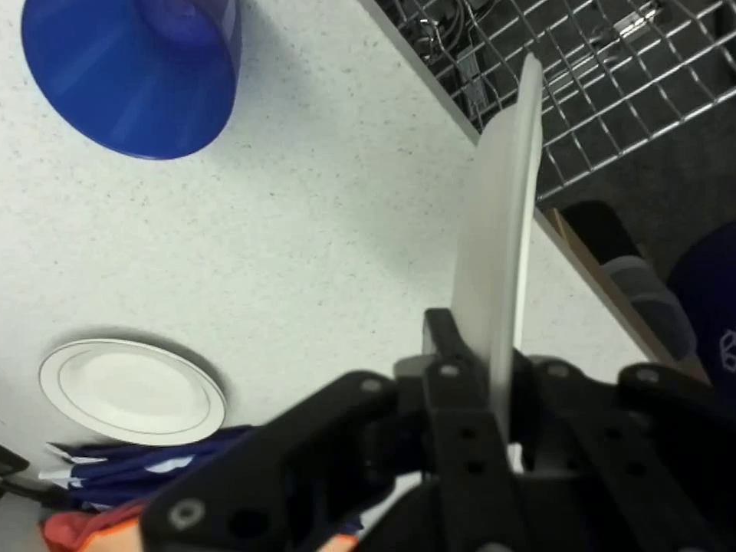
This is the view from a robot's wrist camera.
### Give the depth of the plate @ (498, 238) relative to the camera. Report lengths in cm. Reply in plain English.
It's roughly 14.9 cm from the lens.

### How far is the plate @ (498, 238) located from pixel (504, 453), in cm? Reply in plain English.
My estimate is 7.0 cm.

### What is the depth value of pixel (181, 292), in cm? Reply in plain English.
41.0 cm from the camera.

### Measure the straight-line distance from pixel (730, 198) to pixel (99, 272). Report lengths in cm. Reply in plain English.
roughly 152.2 cm

### More than 14 cm between the camera and pixel (504, 453)? Answer yes or no.
no

